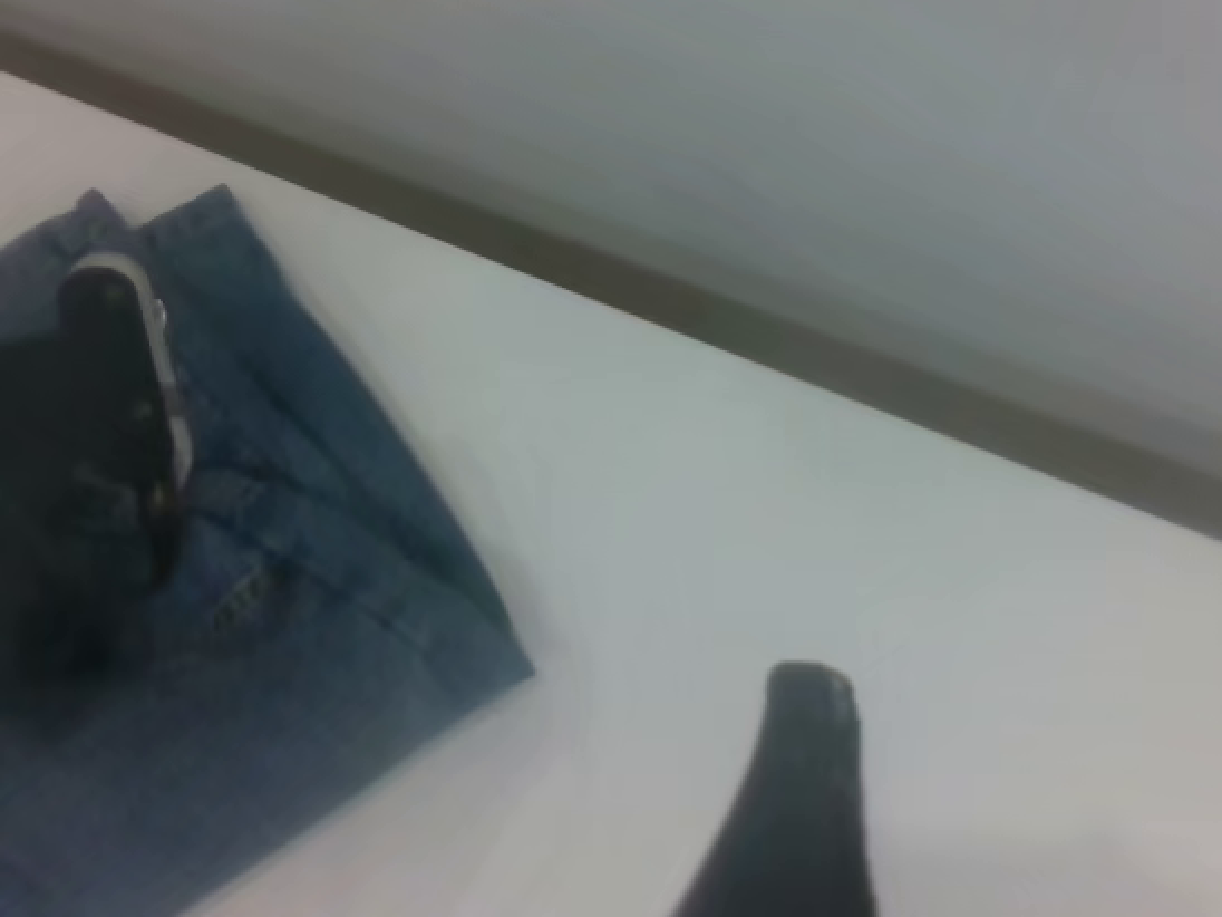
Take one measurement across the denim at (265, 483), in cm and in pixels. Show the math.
Real size ≈ 27.1 cm
Edge pixels: (265, 251), (265, 855)
Apparent size = 855 - 251 = 604 px
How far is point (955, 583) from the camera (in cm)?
56.6
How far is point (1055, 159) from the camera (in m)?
0.505
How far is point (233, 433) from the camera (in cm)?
59.4
